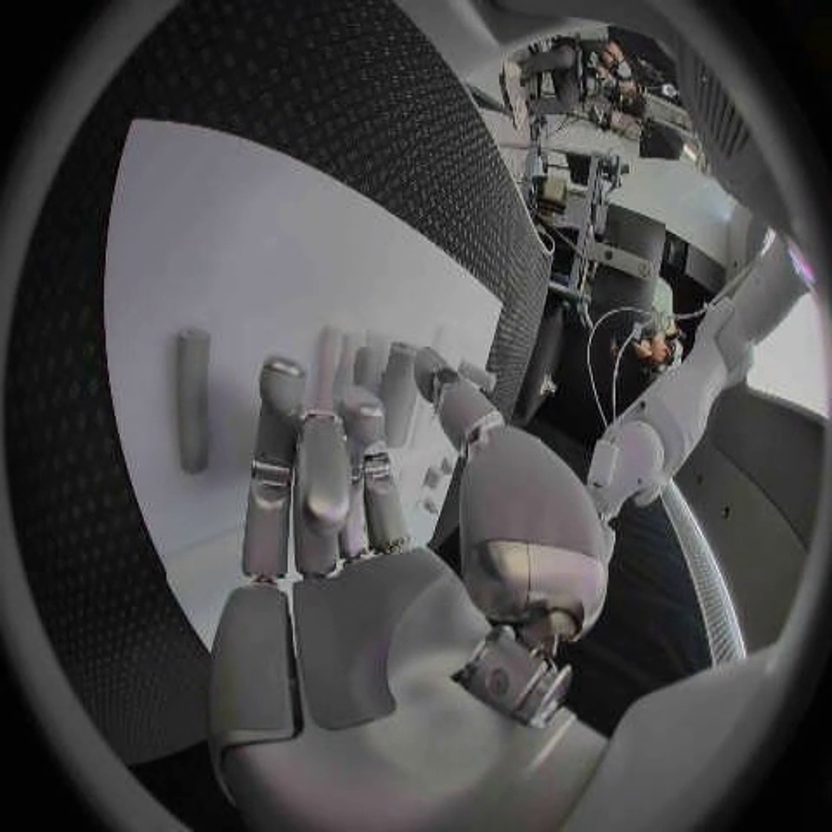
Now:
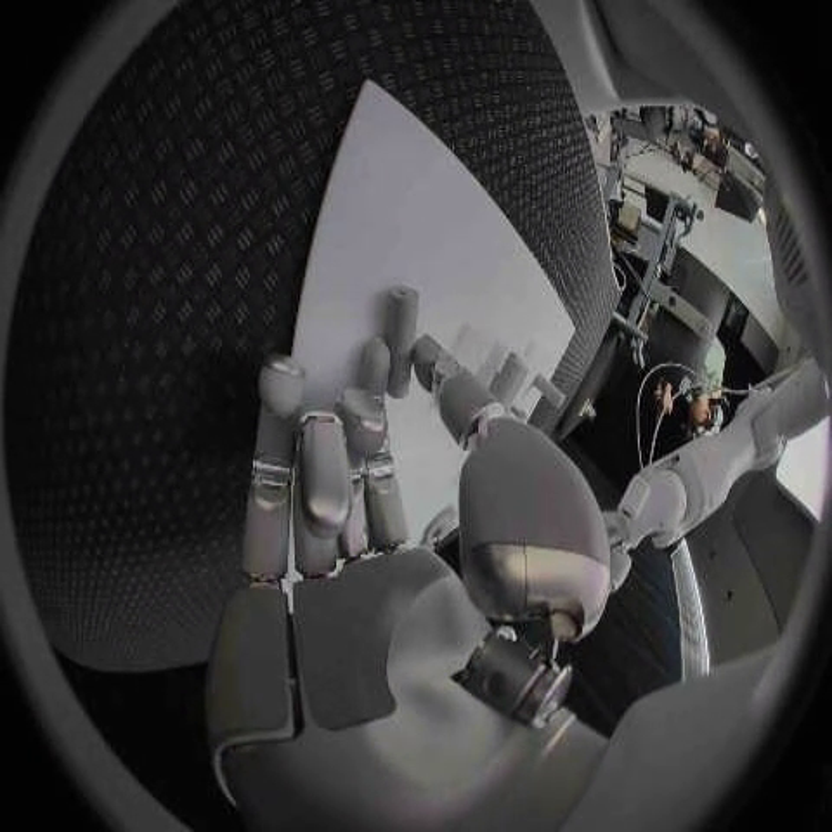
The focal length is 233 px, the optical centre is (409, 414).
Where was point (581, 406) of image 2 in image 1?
[540, 384]
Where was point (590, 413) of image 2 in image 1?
[551, 388]
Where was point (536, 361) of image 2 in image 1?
[457, 348]
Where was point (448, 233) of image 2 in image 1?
[267, 234]
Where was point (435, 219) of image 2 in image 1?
[246, 225]
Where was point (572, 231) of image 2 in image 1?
[467, 195]
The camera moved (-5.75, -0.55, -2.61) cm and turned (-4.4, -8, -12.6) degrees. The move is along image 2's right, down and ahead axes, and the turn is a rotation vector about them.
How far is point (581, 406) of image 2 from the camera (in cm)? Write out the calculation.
Match in image 1: (540, 384)
Lens distortion: too large to triangulate
Depth by eye ≈ 128.6 cm
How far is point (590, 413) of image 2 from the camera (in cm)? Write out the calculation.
Match in image 1: (551, 388)
Lens distortion: too large to triangulate
Depth by eye ≈ 145.4 cm
